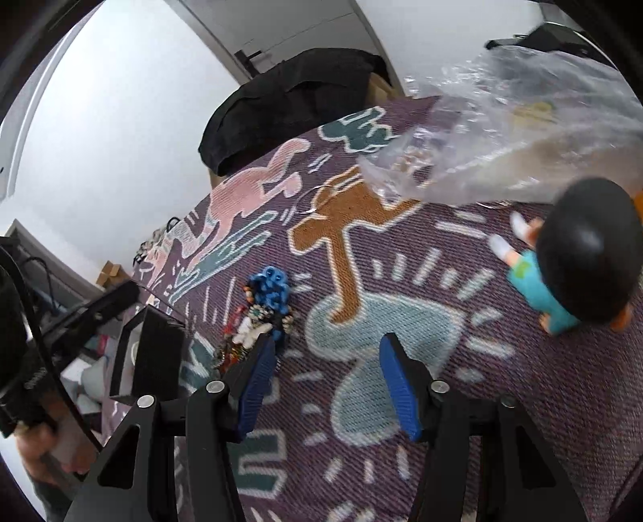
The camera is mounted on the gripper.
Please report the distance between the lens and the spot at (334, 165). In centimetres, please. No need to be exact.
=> Around 30 centimetres.
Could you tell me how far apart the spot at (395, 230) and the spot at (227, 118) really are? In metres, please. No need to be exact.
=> Around 0.55 metres.
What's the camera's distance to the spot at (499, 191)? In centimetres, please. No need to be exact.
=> Around 12 centimetres.
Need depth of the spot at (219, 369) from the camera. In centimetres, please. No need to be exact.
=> Around 19 centimetres.
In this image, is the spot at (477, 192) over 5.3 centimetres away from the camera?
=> Yes.
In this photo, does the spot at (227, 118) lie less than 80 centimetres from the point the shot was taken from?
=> Yes.
